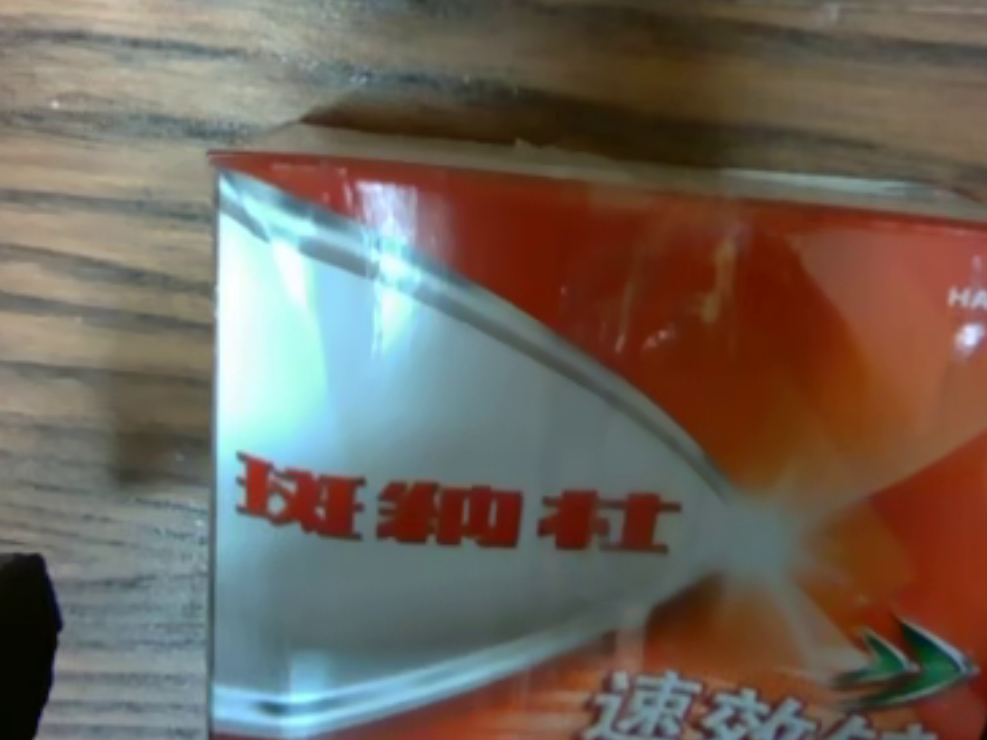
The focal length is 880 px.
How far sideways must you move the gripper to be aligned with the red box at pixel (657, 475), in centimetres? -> Estimate: 1.6cm to the right.
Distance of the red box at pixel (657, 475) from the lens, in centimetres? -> The depth is 7.1cm.
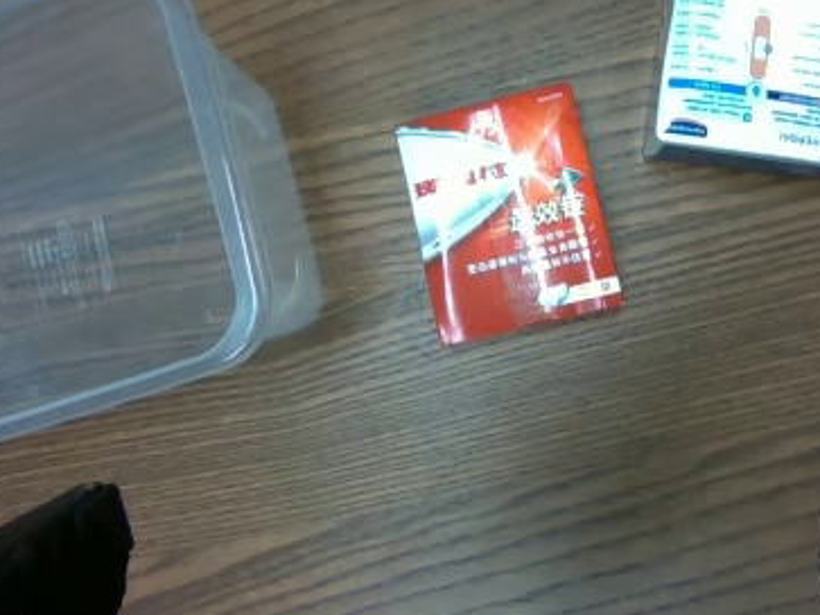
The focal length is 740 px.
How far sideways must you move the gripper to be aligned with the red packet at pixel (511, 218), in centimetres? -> Estimate: 1.6cm to the right.
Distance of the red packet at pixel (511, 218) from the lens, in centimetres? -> The depth is 27.5cm.
